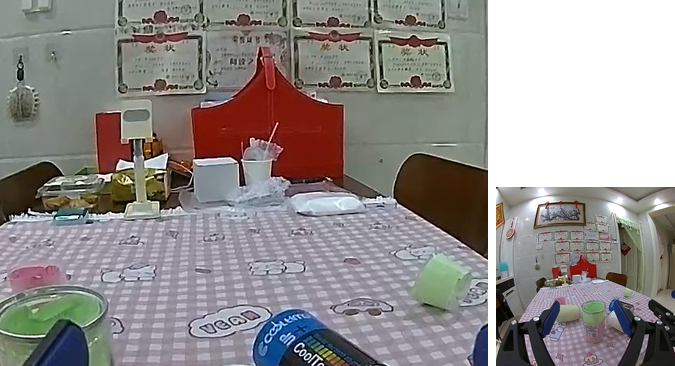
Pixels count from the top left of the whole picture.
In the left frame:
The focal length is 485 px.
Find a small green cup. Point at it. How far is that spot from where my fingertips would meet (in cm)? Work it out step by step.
Where the fingertips would meet: at (281, 322), depth ~ 12.9 cm
Small green cup: at (441, 282), depth ~ 50.5 cm
Ahead = object depth - fingertip depth = 50.5 - 12.9 = 37.6 cm
Right of the fingertips ~ 18.0 cm
Down from the fingertips ~ 6.6 cm
Distance = sqrt(ahead**2 + right**2 + down**2) = sqrt(37.6**2 + 18.0**2 + 6.6**2) = 42.2 cm
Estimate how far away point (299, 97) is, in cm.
129.0
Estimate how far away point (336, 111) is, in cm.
131.9
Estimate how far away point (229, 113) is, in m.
1.28
